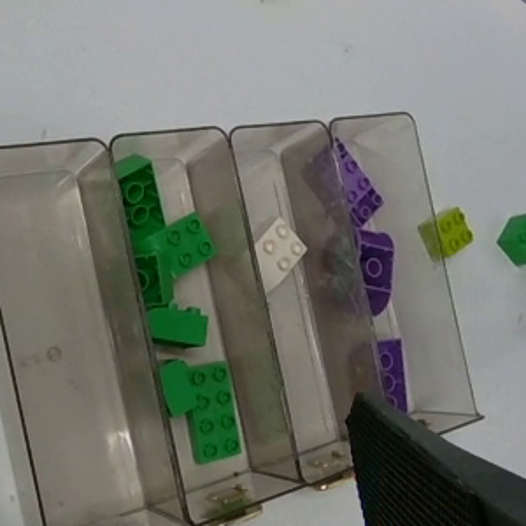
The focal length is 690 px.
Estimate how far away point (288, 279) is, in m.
0.502
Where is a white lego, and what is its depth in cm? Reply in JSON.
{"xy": [281, 248], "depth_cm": 47.6}
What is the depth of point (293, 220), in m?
0.507
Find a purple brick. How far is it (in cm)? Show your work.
Pixel: (377, 248)
Opposite edges: (374, 234), (382, 309)
Apparent size = sqrt((382 - 374)^2 + (309 - 234)^2) = 75 px
Actual size ≈ 5.4 cm
Depth = focal length * actual size / apparent size = 690 * 5.4 / 75 = 49.7 cm
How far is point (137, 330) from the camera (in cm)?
39.5
